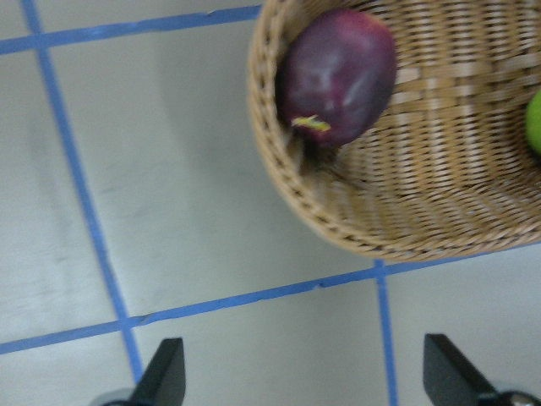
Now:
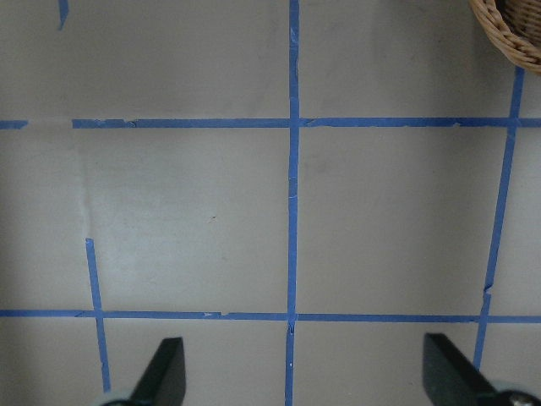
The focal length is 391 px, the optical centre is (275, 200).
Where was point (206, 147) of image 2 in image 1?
[20, 372]
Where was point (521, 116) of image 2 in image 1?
[386, 264]
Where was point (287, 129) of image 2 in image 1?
[119, 332]
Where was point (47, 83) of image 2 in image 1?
out of view
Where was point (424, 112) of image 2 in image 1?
[277, 282]
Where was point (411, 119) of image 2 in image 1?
[264, 292]
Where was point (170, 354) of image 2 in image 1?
on the gripper
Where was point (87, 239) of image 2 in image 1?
out of view
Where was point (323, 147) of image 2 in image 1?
hidden
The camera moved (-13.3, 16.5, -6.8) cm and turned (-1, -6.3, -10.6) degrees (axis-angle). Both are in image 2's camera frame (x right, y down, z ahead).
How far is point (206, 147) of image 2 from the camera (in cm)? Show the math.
Same point in image 1: (20, 372)
Lens distortion: small
With the camera's turn undone = (20, 372) rotated by (1, 6.3, 10.6) degrees = (55, 311)
Shift in y = 311 − 147 = 164 px
Pixels from centre = 311 − 200 = 111 px
Depth = (focal length × move down − pixels from centre × move ahead) / shift = (391 × 16.5 − 111 × (-6.8)) / 164 = (6451.5 − (-754.8)) / 164 = 7206.3 / 164 = 43.9 cm
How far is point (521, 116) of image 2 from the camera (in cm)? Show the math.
Same point in image 1: (386, 264)
Lens distortion: small
With the camera's turn undone = (386, 264) rotated by (1, 6.3, 10.6) degrees = (420, 283)
Shift in y = 283 − 116 = 167 px
Pixels from centre = 283 − 200 = 83 px
Depth = (focal length × move down − pixels from centre × move ahead) / shift = (391 × 16.5 − 83 × (-6.8)) / 167 = (6451.5 − (-564.4)) / 167 = 7015.9 / 167 = 42.0 cm
